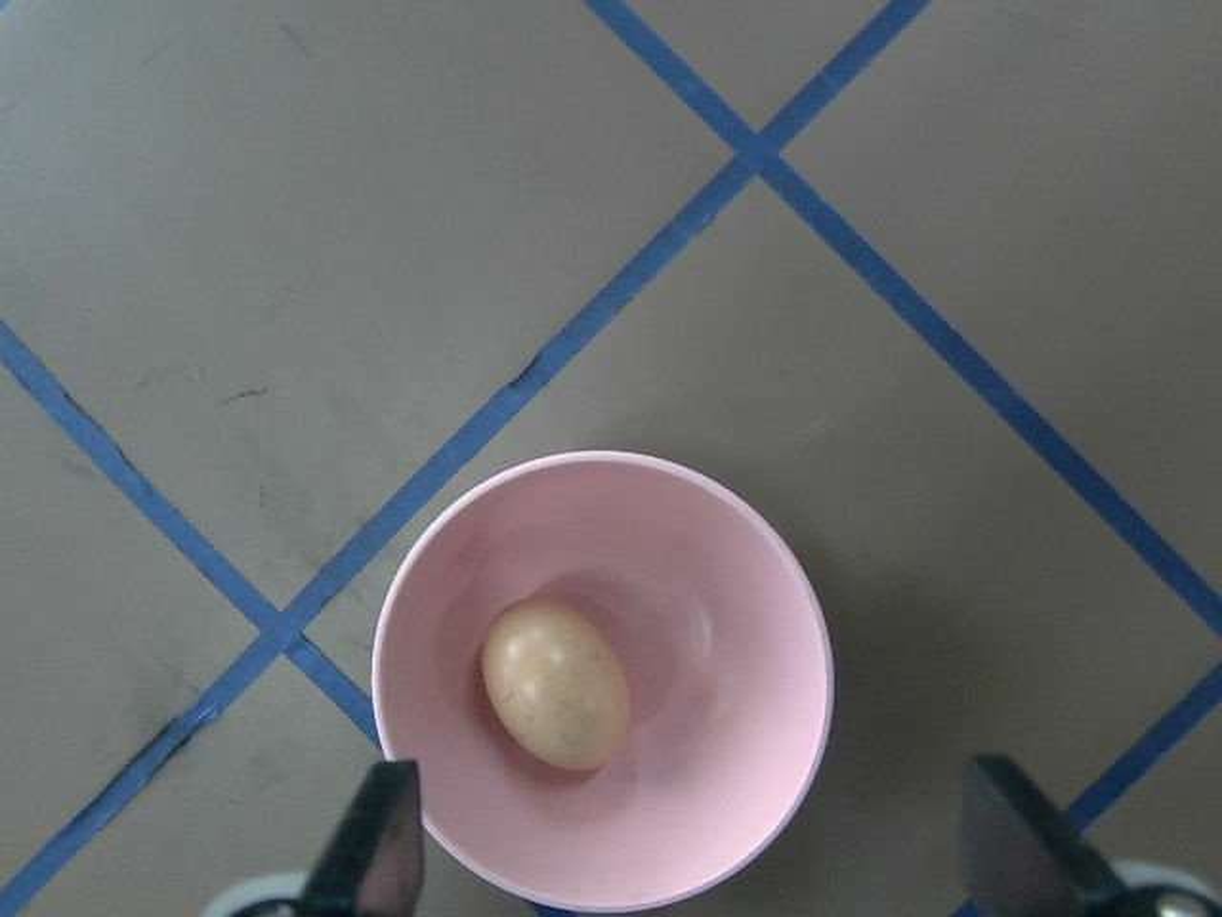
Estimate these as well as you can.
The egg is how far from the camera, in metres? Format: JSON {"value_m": 0.277}
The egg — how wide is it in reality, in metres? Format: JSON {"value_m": 0.043}
